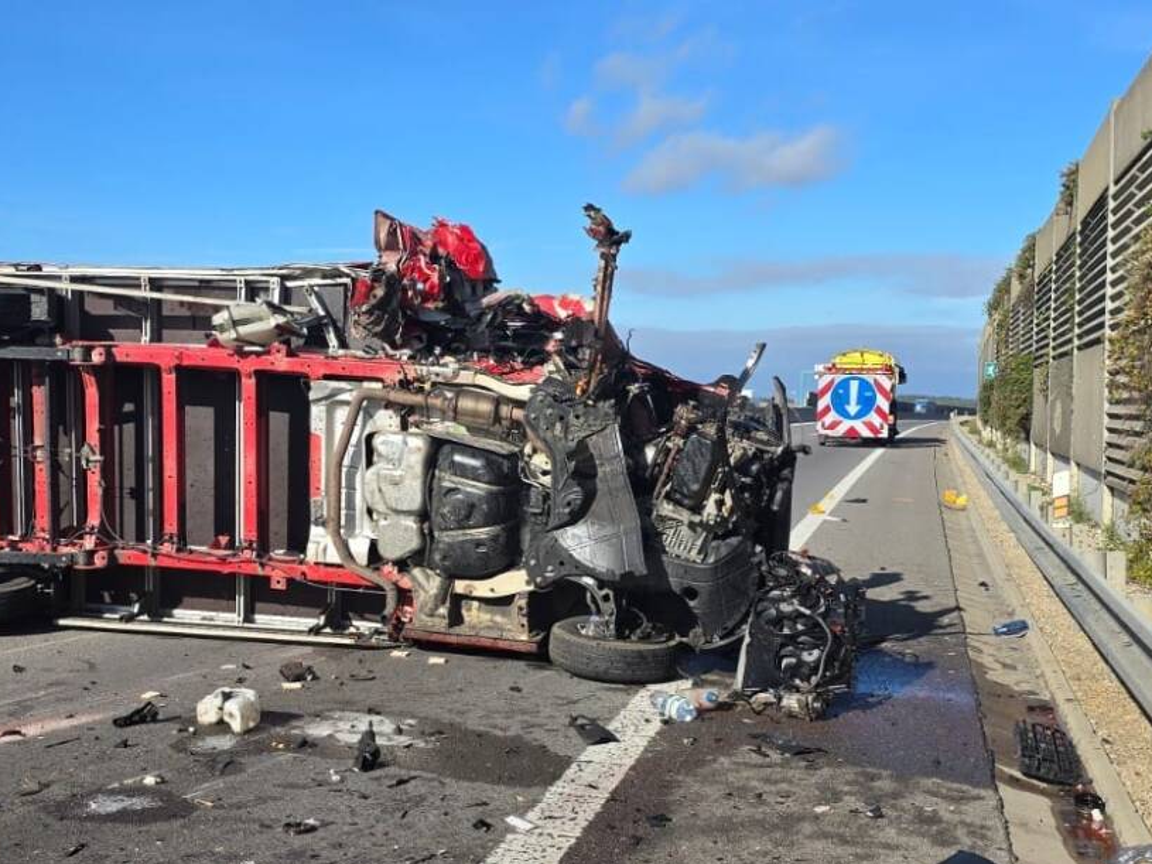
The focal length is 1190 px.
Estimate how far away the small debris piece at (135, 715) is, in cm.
592.2
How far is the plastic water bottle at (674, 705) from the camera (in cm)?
607.8
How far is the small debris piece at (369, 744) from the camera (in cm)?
534.0
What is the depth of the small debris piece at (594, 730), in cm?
582.8
